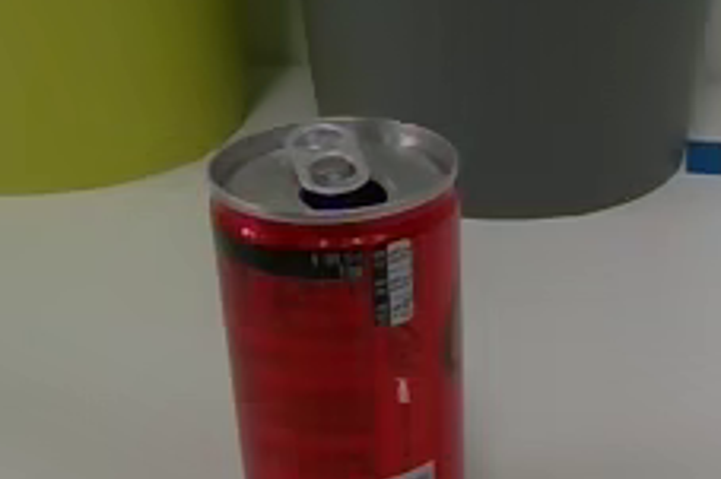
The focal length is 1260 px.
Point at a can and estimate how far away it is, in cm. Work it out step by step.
Position in the image: (338, 274)
Opposite edges: (231, 370), (460, 356)
Span in the image = √((460 − 231)² + (370 − 356)²) = 229 px
Real span ≈ 4.9 cm
Depth = focal length × real span ÷ span in the image = 1260 × 4.9 ÷ 229 = 27.0 cm
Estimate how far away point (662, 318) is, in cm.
41.8
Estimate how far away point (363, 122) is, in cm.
28.1
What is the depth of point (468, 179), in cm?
47.6
